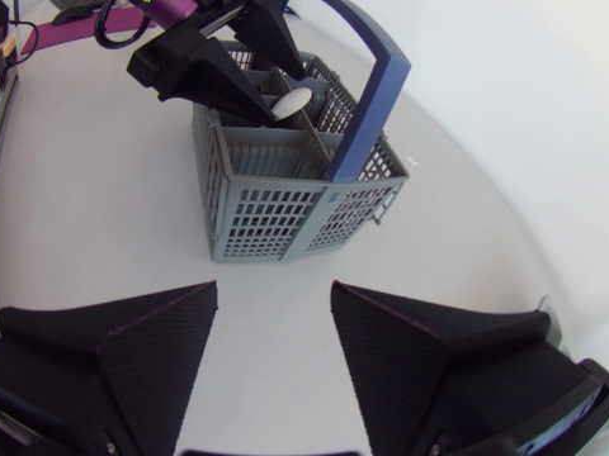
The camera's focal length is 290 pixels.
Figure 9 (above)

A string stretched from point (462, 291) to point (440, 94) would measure 539 millimetres.
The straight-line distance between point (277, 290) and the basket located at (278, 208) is 90 millimetres.
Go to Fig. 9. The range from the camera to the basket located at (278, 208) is 205 millimetres.
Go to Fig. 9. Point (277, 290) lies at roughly 259 millimetres from the camera.
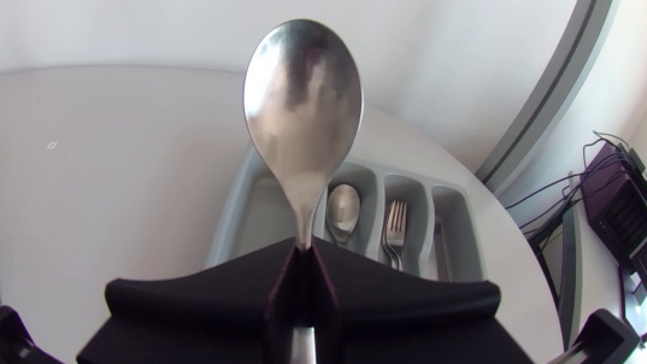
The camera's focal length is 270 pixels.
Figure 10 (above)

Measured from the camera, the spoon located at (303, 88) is 85 millimetres away.
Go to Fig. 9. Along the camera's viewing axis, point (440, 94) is 637 millimetres out.
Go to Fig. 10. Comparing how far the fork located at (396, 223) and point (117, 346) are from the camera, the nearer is point (117, 346).
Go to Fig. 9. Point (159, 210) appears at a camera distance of 258 millimetres.
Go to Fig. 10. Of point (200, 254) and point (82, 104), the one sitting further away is point (82, 104).
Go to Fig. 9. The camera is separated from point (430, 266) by 351 millimetres.
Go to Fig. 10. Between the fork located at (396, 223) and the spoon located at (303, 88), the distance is 273 millimetres.
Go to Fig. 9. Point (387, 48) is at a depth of 126 millimetres.
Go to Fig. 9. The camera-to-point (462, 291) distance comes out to 348 millimetres.
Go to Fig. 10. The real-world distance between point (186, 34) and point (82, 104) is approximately 248 millimetres.
